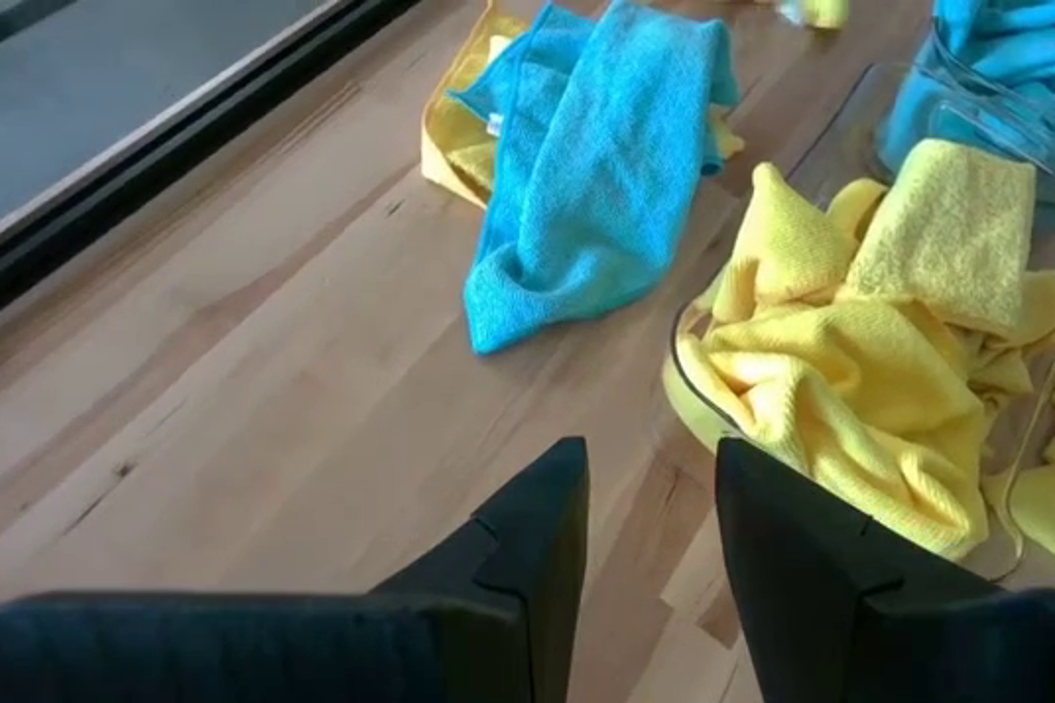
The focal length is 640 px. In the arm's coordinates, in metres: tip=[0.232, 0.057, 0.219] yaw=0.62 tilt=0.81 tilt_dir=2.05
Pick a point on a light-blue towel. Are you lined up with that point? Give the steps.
Light-blue towel: pixel (599, 89)
Where the gripper would land if lowered vertically: (558, 599)
Offset right in the picture ≈ 0.014 m
Offset up in the picture ≈ 0.288 m
Picture right, in the arm's axes = (cos(yaw), sin(yaw)) = (cos(0.62), sin(0.62)) = (0.814, 0.581)
Picture up, in the arm's axes = (-sin(yaw), cos(yaw)) = (-0.581, 0.814)
Move = offset right · picture right + offset up · picture up = 0.014 · (0.814, 0.581) + 0.288 · (-0.581, 0.814) = (-0.156, 0.243) m
New position = tip + move = (0.232, 0.057) + (-0.156, 0.243) = (0.076, 0.300) m
Distance to move = √((-0.156)² + 0.243²) = 0.289 m
Lined up (within 0.02 m)? 0.289 ≥ 0.02, so no
